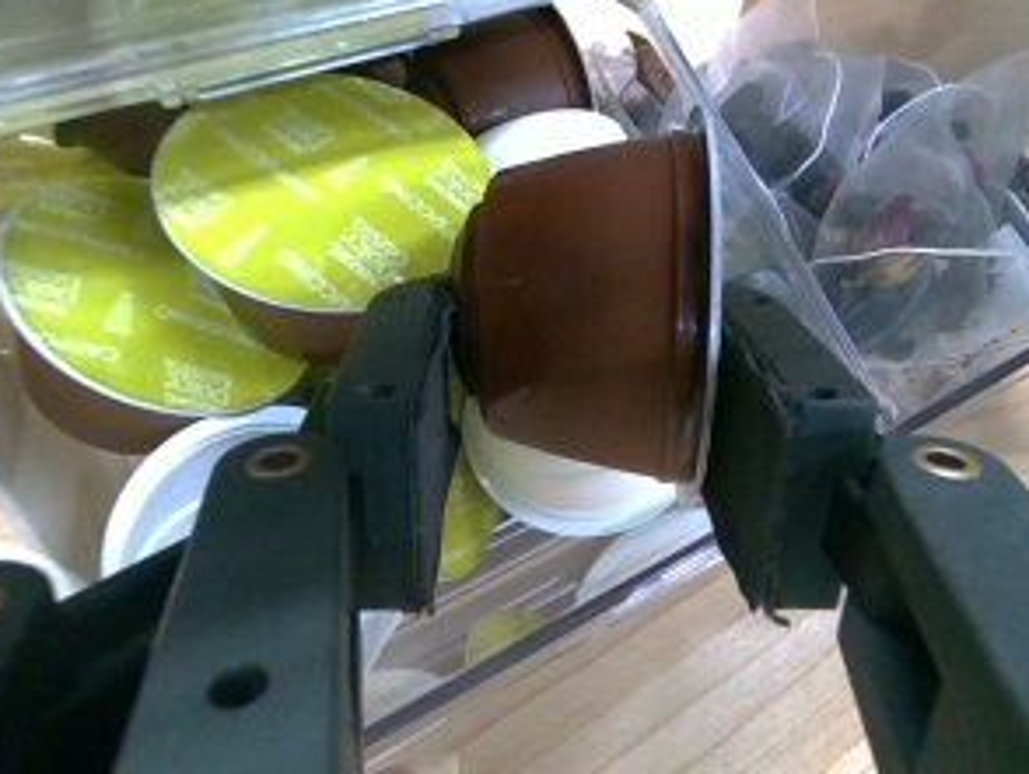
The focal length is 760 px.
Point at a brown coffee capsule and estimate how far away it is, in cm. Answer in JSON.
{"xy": [586, 330], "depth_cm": 9.2}
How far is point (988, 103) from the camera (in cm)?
19.5
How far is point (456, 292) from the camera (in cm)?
10.2
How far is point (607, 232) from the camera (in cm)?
9.1
